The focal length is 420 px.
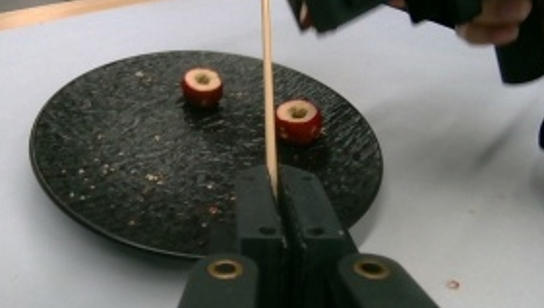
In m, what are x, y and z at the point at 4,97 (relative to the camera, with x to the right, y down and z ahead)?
(-0.192, -0.041, 0.287)

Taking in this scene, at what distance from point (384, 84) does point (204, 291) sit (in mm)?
361

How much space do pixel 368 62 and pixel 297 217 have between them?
1.211 ft

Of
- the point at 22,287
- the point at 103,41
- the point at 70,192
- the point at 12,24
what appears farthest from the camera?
the point at 12,24

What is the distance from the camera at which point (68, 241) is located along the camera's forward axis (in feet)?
0.654

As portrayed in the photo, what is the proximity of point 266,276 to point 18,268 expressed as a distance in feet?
0.523

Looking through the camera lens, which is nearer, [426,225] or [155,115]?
[426,225]

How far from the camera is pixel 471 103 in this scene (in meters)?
0.389

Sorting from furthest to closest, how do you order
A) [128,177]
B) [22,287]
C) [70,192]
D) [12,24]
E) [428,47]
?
[428,47]
[12,24]
[128,177]
[70,192]
[22,287]

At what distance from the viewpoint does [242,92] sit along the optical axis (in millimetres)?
317

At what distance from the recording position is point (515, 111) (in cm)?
38.9

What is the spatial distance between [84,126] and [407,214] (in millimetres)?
202

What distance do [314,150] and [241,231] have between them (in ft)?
0.649

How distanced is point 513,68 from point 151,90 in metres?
0.233

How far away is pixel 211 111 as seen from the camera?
0.296 metres

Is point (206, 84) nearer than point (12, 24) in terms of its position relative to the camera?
Yes

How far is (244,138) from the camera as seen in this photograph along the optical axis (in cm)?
27.7

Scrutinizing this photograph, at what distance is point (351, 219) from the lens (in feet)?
0.707

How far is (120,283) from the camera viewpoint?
0.610 ft

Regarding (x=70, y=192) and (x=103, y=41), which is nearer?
(x=70, y=192)

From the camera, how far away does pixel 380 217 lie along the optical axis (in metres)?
0.253

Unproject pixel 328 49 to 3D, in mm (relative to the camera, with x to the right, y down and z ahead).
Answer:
(55, -105, 439)

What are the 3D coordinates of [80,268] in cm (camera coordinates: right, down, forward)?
(-9.1, 5.4, 18.8)
